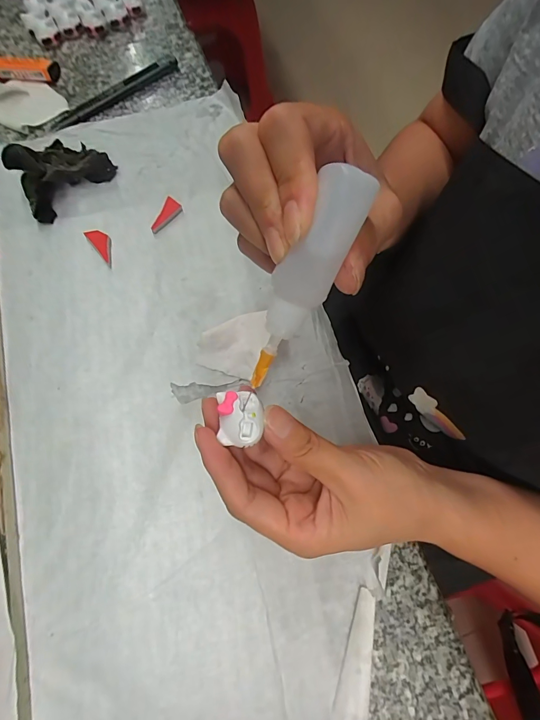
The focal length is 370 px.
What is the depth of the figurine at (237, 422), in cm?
16.6
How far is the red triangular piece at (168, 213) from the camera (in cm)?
31.5
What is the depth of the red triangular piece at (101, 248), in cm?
30.9
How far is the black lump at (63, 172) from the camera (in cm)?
31.7
